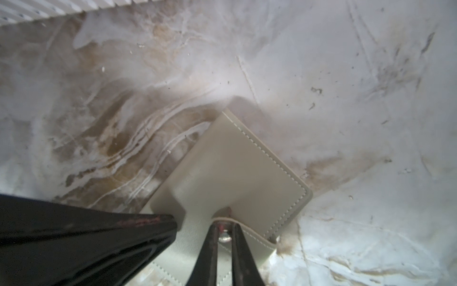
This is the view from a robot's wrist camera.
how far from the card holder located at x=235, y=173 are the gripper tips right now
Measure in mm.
34 millimeters
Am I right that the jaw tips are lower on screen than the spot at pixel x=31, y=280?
no
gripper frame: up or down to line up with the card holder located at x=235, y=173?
up
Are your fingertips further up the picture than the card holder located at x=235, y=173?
no
